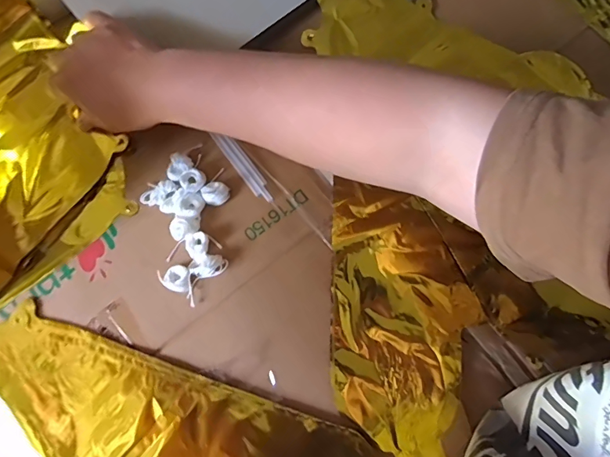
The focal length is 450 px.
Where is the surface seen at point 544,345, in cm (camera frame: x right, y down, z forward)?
(20.1, 9.9, 37.4)

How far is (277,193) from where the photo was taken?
39.9cm

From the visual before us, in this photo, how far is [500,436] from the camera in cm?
30.8

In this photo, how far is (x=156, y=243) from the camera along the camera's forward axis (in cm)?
39.4

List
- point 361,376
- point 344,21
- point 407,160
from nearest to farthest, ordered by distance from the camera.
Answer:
point 407,160
point 361,376
point 344,21

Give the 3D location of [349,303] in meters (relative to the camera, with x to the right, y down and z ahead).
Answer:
(0.038, 0.064, 0.382)

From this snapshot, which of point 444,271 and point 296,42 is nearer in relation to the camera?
point 444,271

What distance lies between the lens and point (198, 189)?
15.38 inches

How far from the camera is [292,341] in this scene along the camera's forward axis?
0.378 m

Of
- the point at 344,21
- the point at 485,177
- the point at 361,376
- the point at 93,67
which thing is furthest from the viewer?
the point at 344,21

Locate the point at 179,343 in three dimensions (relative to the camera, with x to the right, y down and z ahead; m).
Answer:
(-0.105, 0.096, 0.372)

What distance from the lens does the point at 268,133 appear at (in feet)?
1.009

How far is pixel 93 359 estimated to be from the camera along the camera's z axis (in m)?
0.372

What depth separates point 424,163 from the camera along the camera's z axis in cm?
26.8

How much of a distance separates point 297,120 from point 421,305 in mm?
195

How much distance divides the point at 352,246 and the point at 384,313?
6.3 centimetres

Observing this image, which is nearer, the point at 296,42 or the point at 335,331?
the point at 335,331

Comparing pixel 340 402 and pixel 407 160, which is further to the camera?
pixel 340 402

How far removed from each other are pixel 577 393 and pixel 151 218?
344 millimetres

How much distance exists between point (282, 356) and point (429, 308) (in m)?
0.131

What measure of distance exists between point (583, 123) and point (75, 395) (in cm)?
40.0

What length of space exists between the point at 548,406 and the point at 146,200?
0.346 metres

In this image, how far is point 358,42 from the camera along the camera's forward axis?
42.0cm
